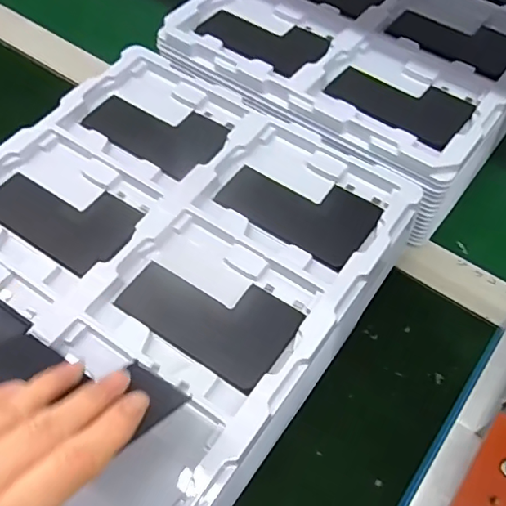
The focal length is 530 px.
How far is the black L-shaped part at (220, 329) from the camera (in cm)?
33.0
